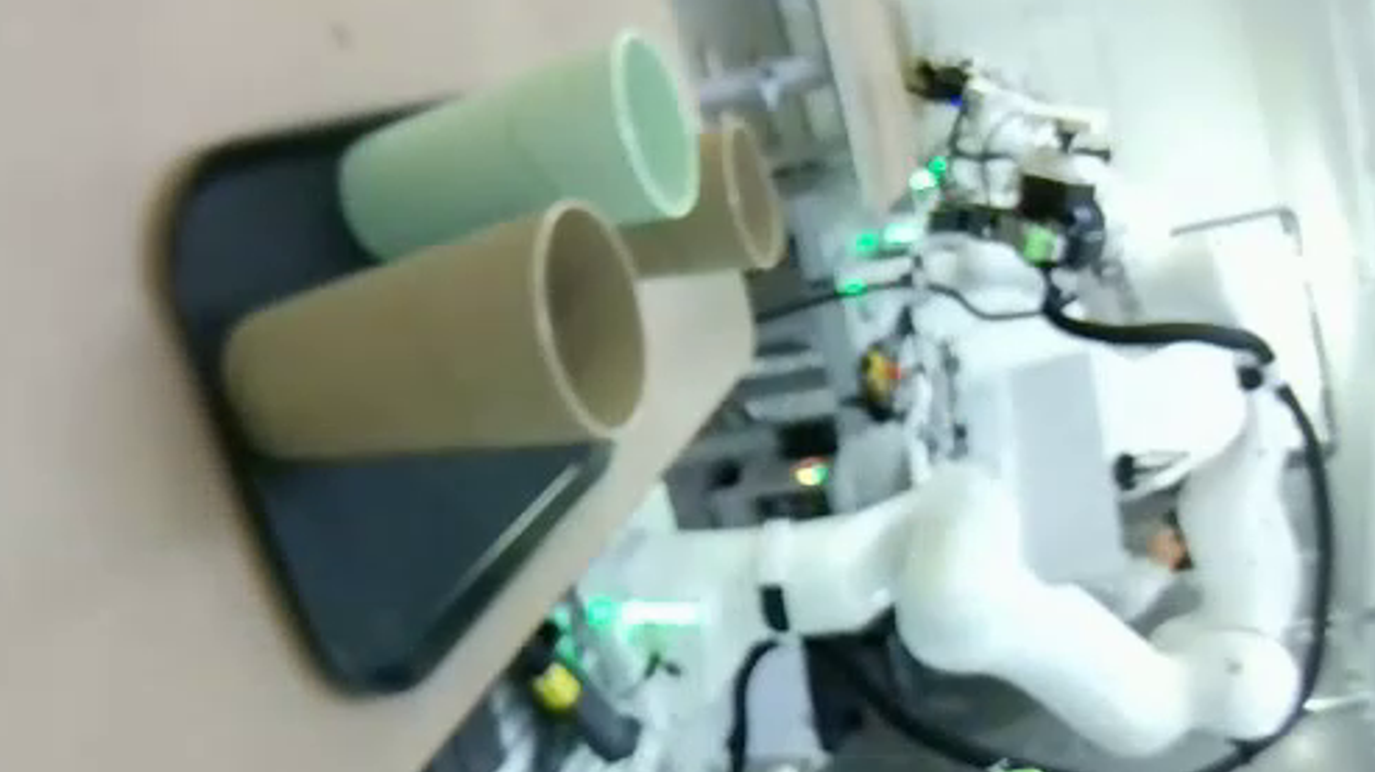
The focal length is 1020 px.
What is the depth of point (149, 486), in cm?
35.6
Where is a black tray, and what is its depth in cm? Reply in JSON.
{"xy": [389, 550], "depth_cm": 48.4}
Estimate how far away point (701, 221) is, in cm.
54.6
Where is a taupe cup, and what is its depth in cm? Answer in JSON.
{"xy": [500, 338], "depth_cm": 33.1}
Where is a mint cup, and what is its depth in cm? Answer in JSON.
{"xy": [592, 129], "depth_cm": 41.2}
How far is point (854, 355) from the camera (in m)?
2.264
